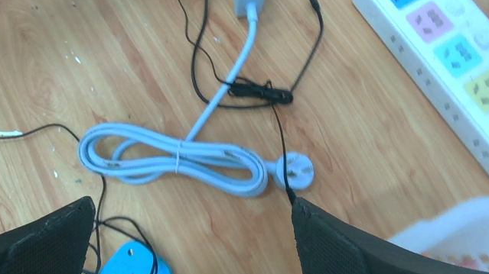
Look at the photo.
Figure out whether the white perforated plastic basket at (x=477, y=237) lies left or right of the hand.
Right.

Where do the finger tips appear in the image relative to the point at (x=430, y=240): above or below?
Above.

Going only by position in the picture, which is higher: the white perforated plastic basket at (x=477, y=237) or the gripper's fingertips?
The gripper's fingertips.

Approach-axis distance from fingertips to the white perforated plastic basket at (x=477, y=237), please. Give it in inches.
1.0 inches.

